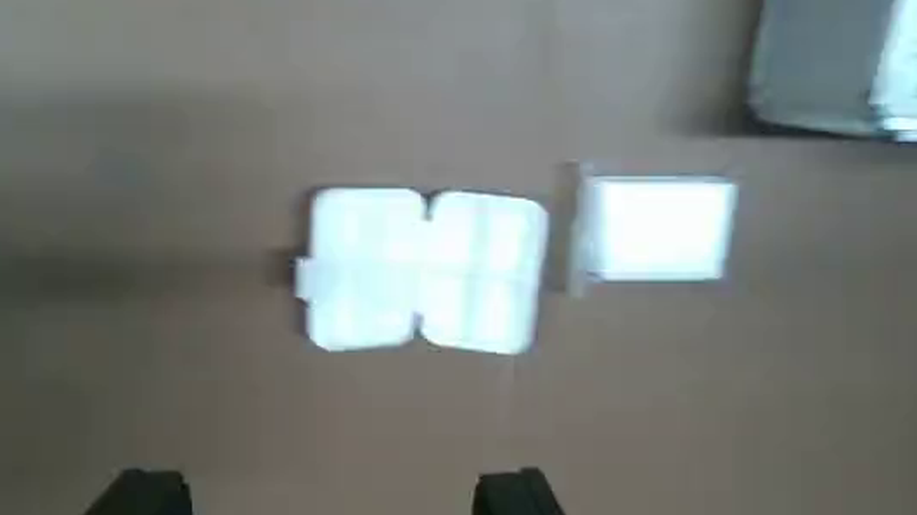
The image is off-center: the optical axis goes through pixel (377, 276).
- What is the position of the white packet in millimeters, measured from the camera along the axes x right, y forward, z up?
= (32, 459, 3)
